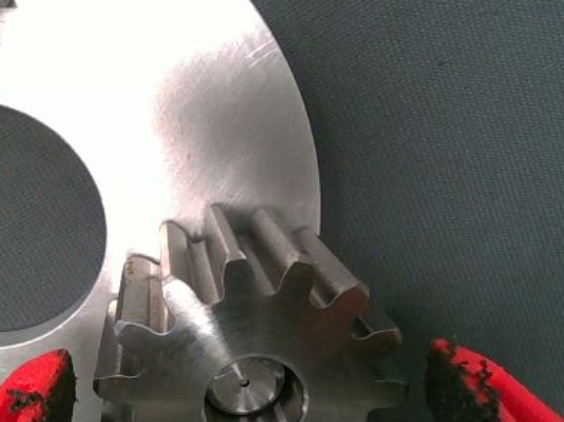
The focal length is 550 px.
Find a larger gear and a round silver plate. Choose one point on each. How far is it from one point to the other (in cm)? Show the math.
Larger gear: at (242, 372), depth ≈ 9.1 cm
Round silver plate: at (133, 47), depth ≈ 10.1 cm
Offset across the image ≈ 6.0 cm
Depth offset = 10.1 − 9.1 = 1.0 cm
Total distance = √(offset across the image² + depth offset²) = √(6.0² + 1.0²) = 6.1 cm
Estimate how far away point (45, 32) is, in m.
0.099
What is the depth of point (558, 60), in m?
0.116
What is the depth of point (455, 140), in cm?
11.8
